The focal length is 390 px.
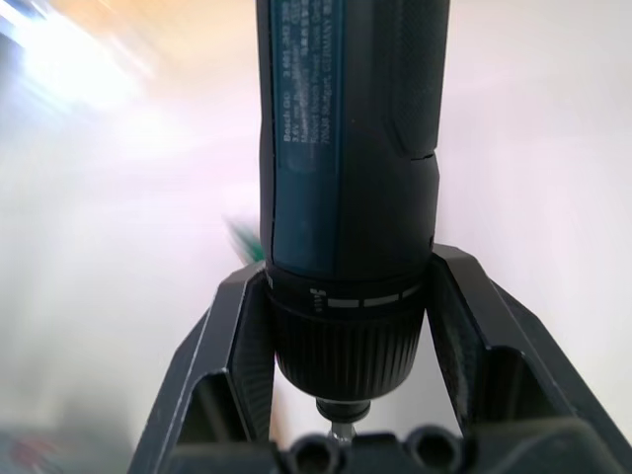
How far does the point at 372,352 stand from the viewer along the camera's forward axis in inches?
3.13

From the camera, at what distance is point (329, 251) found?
7.0cm

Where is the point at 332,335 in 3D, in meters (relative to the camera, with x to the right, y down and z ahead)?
(0.003, 0.020, 0.077)

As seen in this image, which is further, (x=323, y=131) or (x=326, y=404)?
(x=326, y=404)

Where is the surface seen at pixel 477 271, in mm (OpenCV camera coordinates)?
(31, 7, 74)

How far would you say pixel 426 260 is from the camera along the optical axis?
7.9cm

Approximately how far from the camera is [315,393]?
88mm

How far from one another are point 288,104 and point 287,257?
0.092 feet

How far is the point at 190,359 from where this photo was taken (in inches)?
2.52

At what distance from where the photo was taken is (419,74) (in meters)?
0.065

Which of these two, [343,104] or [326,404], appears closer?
[343,104]

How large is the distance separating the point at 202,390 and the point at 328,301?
0.088 ft

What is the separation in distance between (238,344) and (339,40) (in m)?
0.052

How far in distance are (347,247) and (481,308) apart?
25mm

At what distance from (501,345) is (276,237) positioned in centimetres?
4.4

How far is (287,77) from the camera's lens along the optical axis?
2.54 inches

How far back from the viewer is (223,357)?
62mm

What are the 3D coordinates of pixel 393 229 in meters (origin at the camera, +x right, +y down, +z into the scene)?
(0.014, -0.001, 0.071)

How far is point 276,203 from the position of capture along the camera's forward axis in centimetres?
7.4

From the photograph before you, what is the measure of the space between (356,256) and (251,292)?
2.4 centimetres
